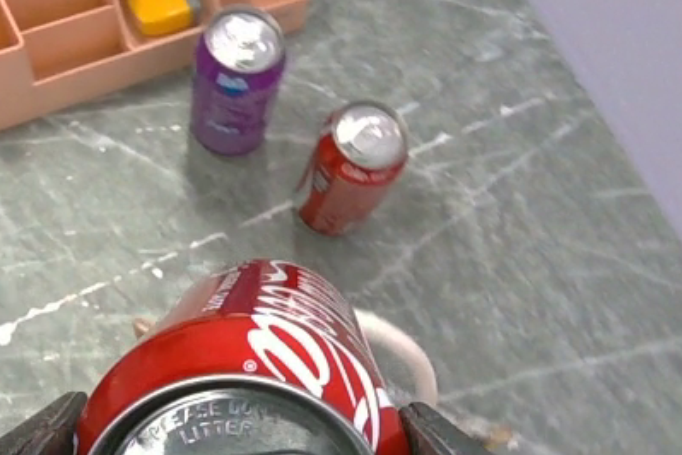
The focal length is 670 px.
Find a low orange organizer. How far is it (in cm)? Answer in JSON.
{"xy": [50, 36], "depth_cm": 50.7}
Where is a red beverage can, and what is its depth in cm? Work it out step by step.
Location: (361, 154)
Opposite edges: (314, 153), (390, 184)
Span in the image = √((390 − 314)² + (184 − 153)²) = 82 px
Real span ≈ 5.7 cm
Depth = focal length × real span / span in the image = 670 × 5.7 / 82 = 46.6 cm
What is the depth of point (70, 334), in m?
0.506
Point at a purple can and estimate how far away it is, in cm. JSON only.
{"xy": [240, 60], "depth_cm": 45.7}
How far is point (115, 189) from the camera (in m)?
0.541
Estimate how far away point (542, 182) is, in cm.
61.0
